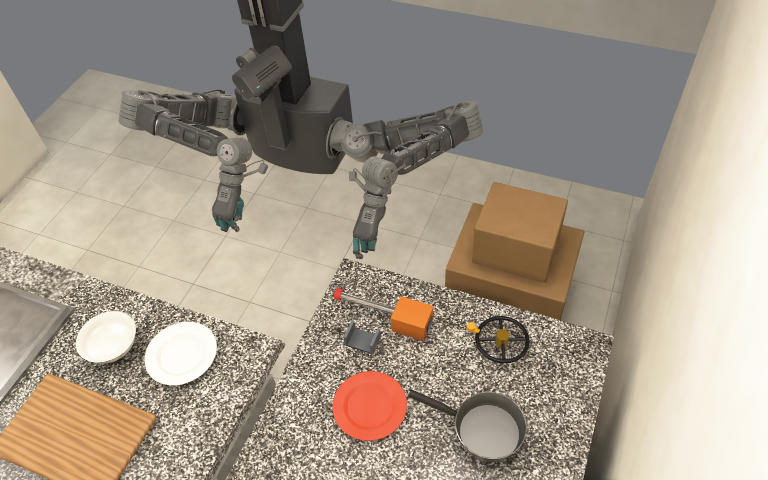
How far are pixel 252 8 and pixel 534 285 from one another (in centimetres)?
148.4

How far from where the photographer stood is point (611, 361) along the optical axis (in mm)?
2592

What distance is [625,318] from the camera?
2.51 metres

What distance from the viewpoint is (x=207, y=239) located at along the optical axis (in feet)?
10.90

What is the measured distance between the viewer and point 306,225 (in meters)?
3.35

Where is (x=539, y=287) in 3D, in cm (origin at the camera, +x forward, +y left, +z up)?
(264.1, -60.2, -18.4)

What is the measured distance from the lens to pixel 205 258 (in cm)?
324.9

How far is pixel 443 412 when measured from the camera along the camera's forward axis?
5.968 feet

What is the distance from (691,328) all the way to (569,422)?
2.076ft

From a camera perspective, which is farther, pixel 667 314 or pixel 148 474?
pixel 148 474

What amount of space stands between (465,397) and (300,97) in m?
1.00

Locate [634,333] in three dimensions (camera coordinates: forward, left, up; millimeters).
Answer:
(2100, -771, -288)

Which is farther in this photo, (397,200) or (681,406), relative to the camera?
(397,200)

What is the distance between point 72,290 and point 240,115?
29.37 inches

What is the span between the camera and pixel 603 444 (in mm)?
2107

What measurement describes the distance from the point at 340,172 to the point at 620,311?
155.9 centimetres

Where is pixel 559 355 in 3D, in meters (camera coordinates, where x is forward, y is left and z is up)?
(1.907, -0.491, -0.323)

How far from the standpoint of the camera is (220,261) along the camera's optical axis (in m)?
3.23

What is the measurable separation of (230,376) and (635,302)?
53.63 inches

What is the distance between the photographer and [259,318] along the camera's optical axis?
3.02 metres

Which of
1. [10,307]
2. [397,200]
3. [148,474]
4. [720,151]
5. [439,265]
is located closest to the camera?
[720,151]

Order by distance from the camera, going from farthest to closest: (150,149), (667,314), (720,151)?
(150,149) → (667,314) → (720,151)

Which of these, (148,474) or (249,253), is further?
(249,253)
